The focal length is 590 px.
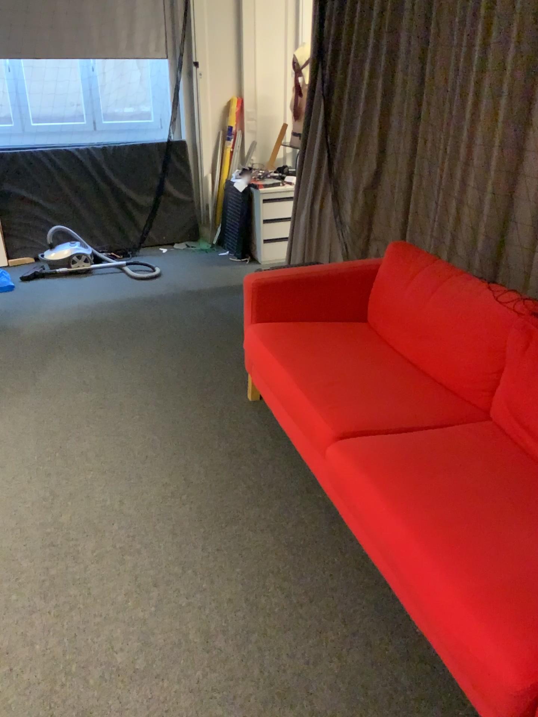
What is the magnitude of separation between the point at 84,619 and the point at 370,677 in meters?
0.83

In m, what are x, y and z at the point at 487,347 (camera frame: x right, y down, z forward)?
(0.76, -0.01, 2.06)

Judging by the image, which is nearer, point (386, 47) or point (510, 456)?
point (510, 456)

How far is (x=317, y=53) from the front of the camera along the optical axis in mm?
3707

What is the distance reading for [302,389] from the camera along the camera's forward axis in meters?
2.13

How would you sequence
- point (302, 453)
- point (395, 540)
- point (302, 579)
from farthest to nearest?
point (302, 453)
point (302, 579)
point (395, 540)

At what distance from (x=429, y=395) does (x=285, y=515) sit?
0.68m

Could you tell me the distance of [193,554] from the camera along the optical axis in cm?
198

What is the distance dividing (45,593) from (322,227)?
2.70 meters

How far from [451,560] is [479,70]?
211 cm

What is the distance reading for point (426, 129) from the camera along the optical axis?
2.97m

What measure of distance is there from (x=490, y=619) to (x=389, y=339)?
4.80 ft

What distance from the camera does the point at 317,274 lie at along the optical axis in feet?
8.80

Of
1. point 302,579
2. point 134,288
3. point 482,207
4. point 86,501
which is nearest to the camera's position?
point 302,579

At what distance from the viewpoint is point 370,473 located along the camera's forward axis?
171cm

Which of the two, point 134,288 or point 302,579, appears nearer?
point 302,579

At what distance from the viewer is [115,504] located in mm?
2203

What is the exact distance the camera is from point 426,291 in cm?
243

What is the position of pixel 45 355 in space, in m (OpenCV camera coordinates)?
(-1.27, 0.03, 3.37)

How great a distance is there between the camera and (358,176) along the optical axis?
11.3 feet

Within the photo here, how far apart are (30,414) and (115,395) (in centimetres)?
40

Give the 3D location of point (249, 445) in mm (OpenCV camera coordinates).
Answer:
(-80, 408, 2557)
